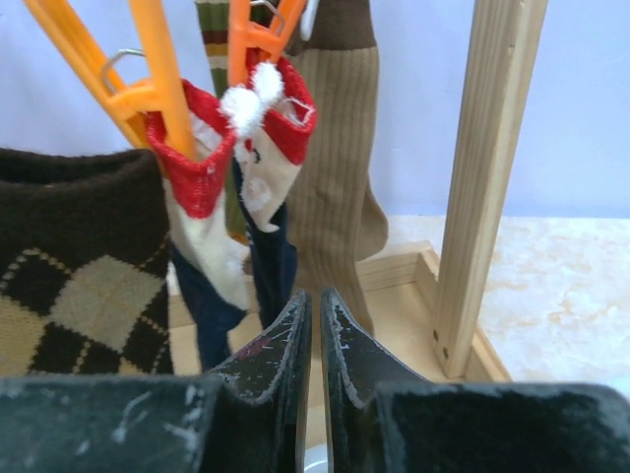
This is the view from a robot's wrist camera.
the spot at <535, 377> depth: 39.1 centimetres.
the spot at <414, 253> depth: 46.3 centimetres.
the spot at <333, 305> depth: 12.4 centimetres.
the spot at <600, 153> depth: 52.4 centimetres.
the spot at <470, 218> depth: 29.8 centimetres.
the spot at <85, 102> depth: 57.3 centimetres.
